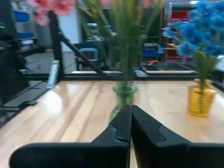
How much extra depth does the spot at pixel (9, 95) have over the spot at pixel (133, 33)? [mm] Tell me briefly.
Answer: Around 2401 millimeters, I think.
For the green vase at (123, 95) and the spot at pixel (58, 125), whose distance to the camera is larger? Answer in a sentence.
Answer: The spot at pixel (58, 125) sits farther back.
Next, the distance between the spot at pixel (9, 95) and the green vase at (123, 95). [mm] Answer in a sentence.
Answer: It comes to 2955 millimeters.
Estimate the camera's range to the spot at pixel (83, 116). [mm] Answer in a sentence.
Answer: The camera is 454 millimeters from the spot at pixel (83, 116).
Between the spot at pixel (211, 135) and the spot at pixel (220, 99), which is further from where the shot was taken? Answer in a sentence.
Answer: I think the spot at pixel (220, 99).
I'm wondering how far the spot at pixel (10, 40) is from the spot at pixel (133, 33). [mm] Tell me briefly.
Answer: Around 680 millimeters.
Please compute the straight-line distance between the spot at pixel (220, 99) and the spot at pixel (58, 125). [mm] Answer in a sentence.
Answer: I get 550 millimeters.
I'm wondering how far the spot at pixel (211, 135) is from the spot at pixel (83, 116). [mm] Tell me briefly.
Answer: Best guess: 341 millimeters.
